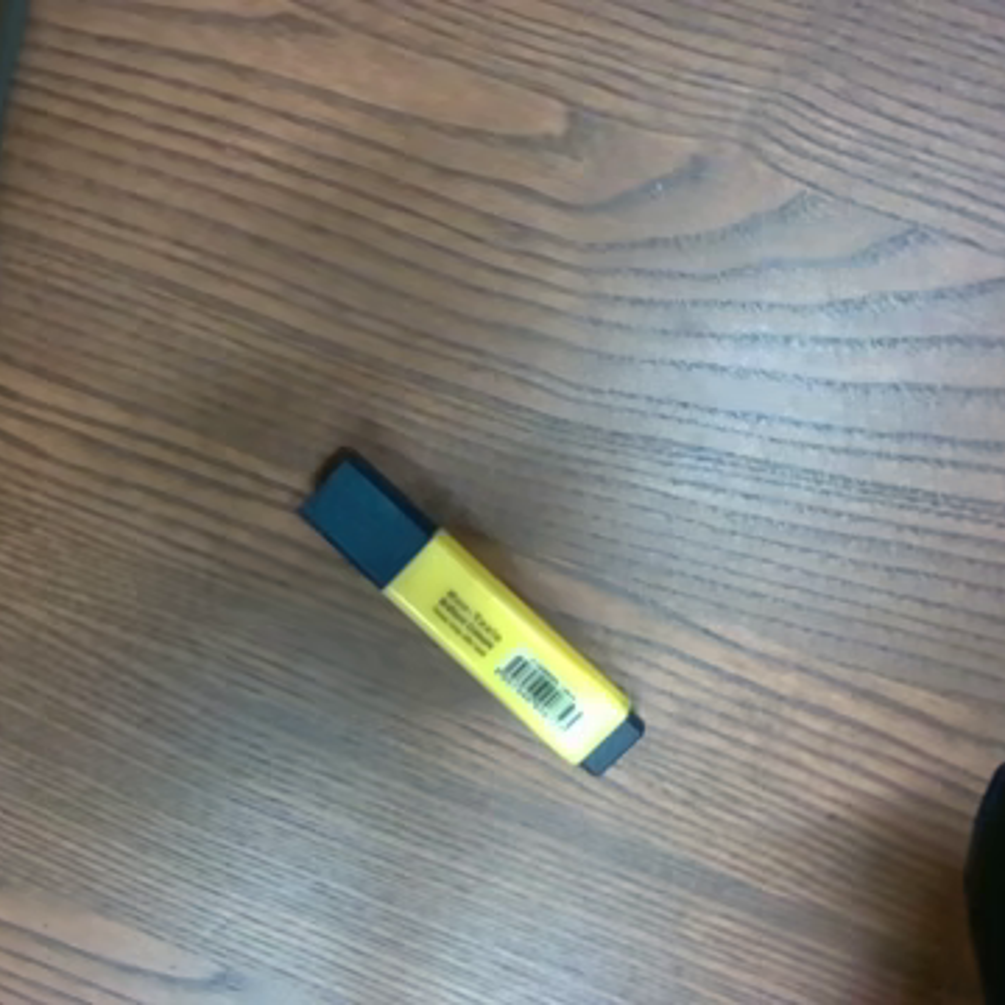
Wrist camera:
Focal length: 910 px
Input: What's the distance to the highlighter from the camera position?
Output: 0.254 meters
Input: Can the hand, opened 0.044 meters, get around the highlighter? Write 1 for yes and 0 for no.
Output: 1
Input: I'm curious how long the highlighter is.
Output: 0.115 meters
